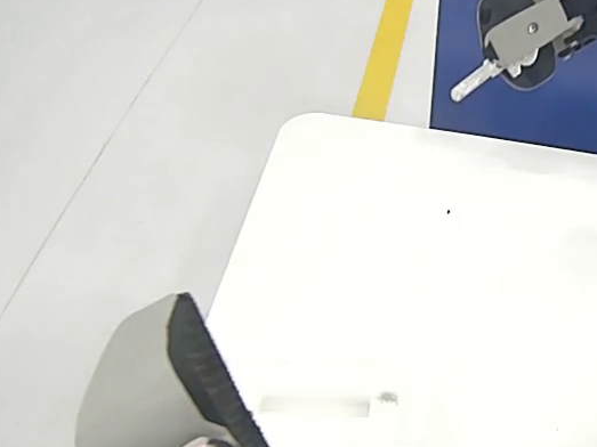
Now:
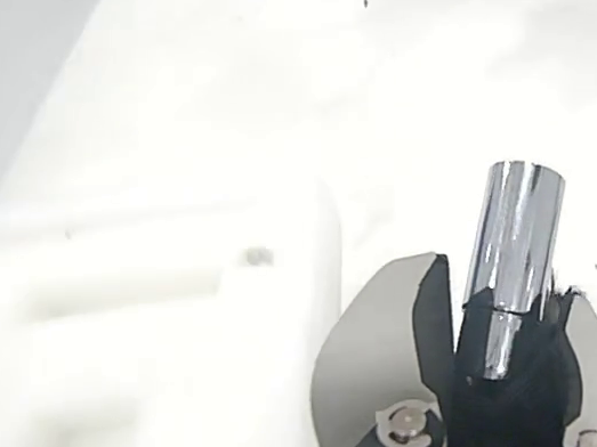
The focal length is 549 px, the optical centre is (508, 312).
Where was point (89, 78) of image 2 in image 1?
[266, 229]
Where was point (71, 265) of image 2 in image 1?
[283, 382]
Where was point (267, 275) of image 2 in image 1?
[392, 412]
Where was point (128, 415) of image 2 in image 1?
out of view
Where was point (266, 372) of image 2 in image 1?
out of view
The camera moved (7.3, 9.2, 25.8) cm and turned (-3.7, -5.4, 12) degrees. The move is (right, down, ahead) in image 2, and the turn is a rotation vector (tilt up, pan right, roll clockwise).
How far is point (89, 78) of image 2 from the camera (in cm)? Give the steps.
In image 1: (266, 229)
Lens distortion: too large to triangulate
Depth ≈ 39.3 cm
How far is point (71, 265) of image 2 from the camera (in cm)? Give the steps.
In image 1: (283, 382)
Lens distortion: too large to triangulate
Depth ≈ 26.4 cm
